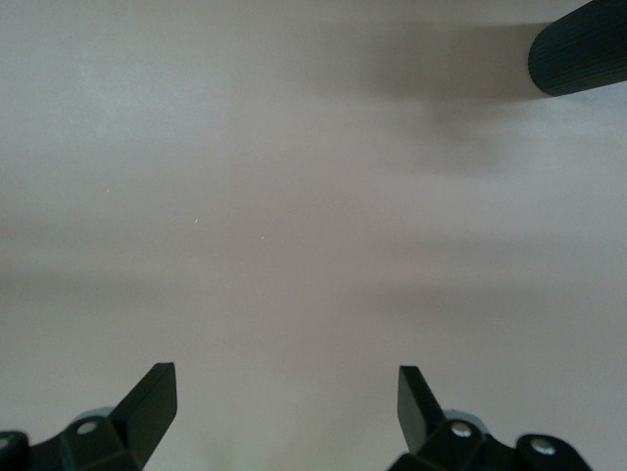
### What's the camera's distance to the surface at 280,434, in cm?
The depth is 63.0 centimetres.

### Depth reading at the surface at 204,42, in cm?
Somewhere near 50.0 centimetres.

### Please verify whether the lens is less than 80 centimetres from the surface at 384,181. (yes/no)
Yes.

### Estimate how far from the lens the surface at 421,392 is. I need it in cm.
Looks like 12.4 centimetres.

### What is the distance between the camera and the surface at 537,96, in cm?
Close to 52.2 centimetres.

